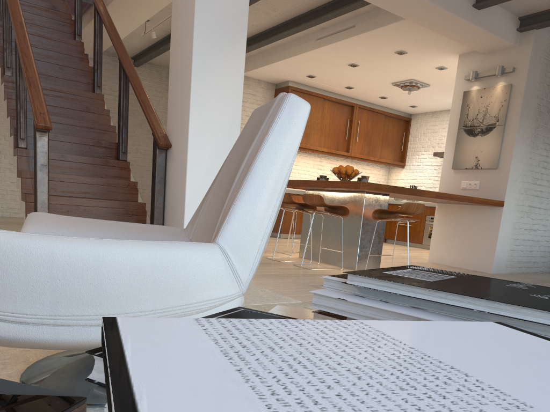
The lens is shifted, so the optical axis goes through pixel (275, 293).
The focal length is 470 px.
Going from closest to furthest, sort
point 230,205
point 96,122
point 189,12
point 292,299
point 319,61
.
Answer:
point 230,205
point 292,299
point 189,12
point 96,122
point 319,61

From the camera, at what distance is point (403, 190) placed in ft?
15.6

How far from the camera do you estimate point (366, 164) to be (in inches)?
410

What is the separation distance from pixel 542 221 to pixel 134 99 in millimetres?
5498

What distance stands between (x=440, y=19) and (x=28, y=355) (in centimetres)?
531

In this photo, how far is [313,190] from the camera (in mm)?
5610

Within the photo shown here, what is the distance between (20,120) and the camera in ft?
13.5

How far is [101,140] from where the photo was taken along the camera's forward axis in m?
4.70

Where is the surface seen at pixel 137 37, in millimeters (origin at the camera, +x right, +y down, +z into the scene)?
(-2199, -4089, 7472)

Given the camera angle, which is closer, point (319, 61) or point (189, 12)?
point (189, 12)

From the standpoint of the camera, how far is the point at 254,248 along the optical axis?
143 centimetres

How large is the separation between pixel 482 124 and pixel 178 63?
4169 mm

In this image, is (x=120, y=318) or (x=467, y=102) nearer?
(x=120, y=318)

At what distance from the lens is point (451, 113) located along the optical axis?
6.40 metres

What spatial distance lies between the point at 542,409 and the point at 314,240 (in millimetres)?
5494

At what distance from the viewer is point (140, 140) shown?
14.0ft

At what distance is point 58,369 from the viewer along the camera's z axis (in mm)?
1552

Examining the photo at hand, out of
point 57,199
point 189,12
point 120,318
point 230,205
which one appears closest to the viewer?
point 120,318

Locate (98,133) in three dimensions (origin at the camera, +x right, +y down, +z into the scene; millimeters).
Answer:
(-1853, -1670, 4902)

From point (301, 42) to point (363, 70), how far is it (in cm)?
115

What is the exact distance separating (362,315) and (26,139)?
432 centimetres

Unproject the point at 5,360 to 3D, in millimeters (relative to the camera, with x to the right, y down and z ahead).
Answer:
(-979, 244, 1702)
